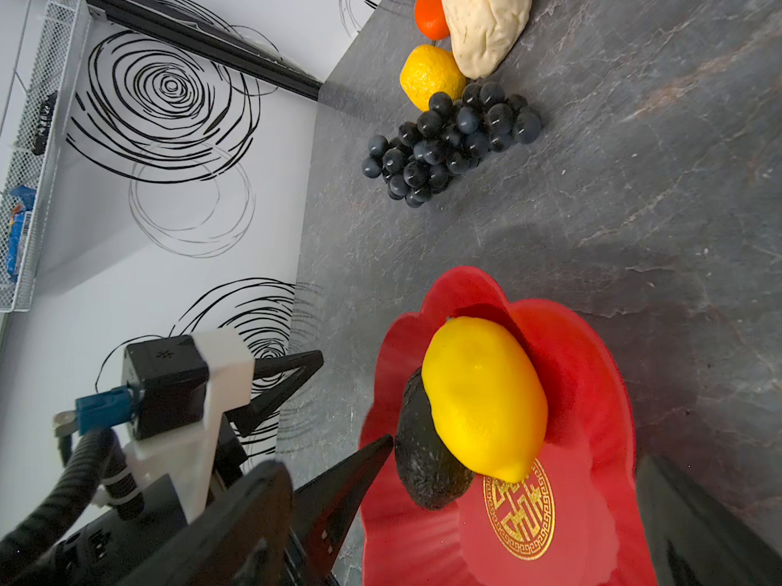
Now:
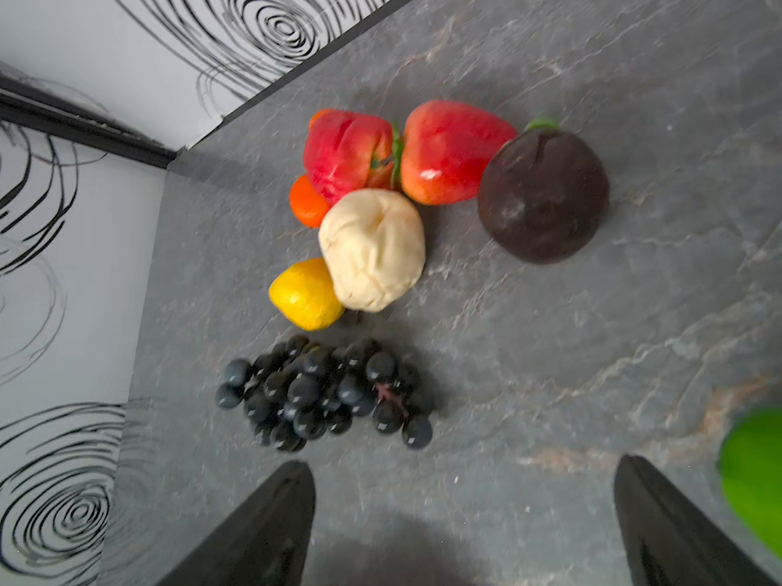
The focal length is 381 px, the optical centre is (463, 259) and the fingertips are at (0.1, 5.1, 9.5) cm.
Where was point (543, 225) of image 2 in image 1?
out of view
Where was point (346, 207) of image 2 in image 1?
out of view
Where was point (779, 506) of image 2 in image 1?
out of view
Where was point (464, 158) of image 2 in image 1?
out of view
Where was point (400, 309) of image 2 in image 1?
[510, 67]
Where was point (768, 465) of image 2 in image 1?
out of view
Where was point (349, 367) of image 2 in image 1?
[466, 103]
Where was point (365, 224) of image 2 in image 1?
out of view
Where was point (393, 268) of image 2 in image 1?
out of view
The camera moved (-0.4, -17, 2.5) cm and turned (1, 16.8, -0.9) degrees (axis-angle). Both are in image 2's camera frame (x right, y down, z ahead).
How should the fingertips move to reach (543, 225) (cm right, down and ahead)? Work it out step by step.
In image 1: out of view, so can't triangulate
Depth by eye ≈ 17.1 cm
Right of the camera = (x − centre x) × depth ÷ focal length = (543 − 463) × 17.1 ÷ 381 = 3.6 cm
Down from the camera = (y − centre y) × depth ÷ focal length = (225 − 259) × 17.1 ÷ 381 = -1.5 cm
Offset = (right, down, depth) − fingertips = (3.6, -1.5, 17.1) − (0.1, 5.1, 9.5) = (3.5, -6.6, 7.6) cm
Between the fingers? no
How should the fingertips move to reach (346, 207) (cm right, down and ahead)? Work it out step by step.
In image 1: out of view, so can't triangulate
Depth by eye ≈ 22.7 cm
Right of the camera ≈ -7.0 cm
Down from the camera ≈ -2.9 cm
Offset = (right, down, depth) − fingertips = (-7.0, -2.9, 22.7) − (0.1, 5.1, 9.5) = (-7.1, -8.0, 13.2) cm
Between the fingers? no
